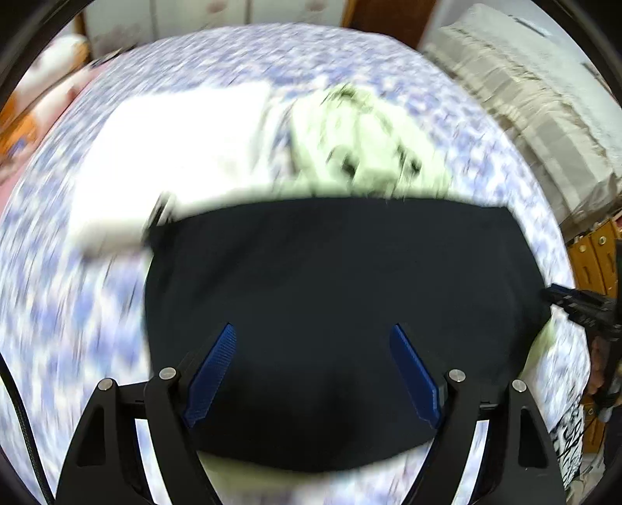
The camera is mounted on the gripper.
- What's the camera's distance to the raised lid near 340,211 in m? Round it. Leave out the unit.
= not in this picture
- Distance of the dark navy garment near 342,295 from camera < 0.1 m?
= nope
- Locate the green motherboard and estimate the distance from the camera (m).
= not visible
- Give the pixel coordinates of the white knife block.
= not in view
